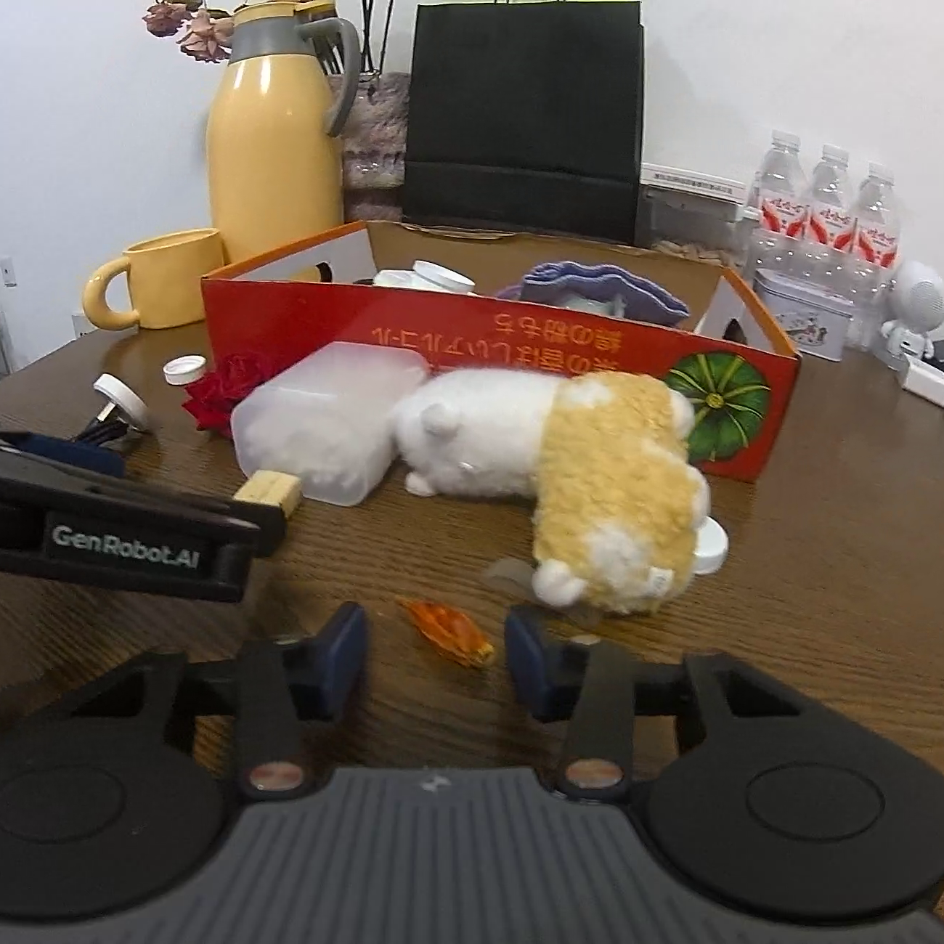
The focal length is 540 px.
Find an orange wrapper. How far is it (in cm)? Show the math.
Location: (449, 630)
Edges: (417, 599), (487, 666)
Apparent span = sqrt((487 - 417)**2 + (666 - 599)**2) = 97 px
Real span ~ 3.1 cm
Depth = focal length * real span / apparent span = 540 * 3.1 / 97 = 17.3 cm
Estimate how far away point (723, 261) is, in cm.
44.6
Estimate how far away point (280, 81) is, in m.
0.39
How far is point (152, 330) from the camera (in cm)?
43.2
